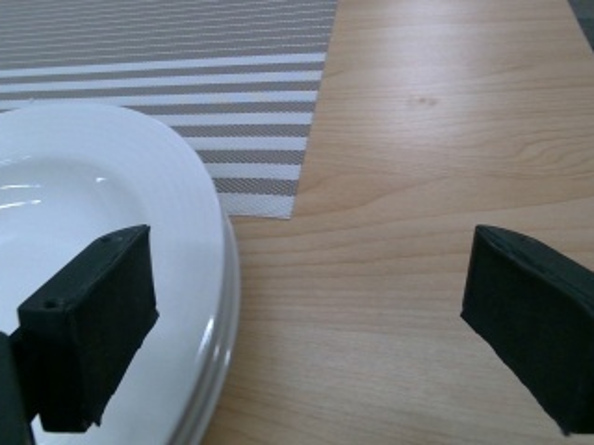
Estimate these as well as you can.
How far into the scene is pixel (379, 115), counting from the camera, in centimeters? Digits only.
24.0
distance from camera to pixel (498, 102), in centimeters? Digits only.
23.4
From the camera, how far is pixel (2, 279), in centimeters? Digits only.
17.5
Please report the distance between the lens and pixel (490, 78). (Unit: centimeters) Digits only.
24.8
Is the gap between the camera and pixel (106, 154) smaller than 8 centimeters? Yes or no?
No.
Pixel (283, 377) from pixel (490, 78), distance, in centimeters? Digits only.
21.2
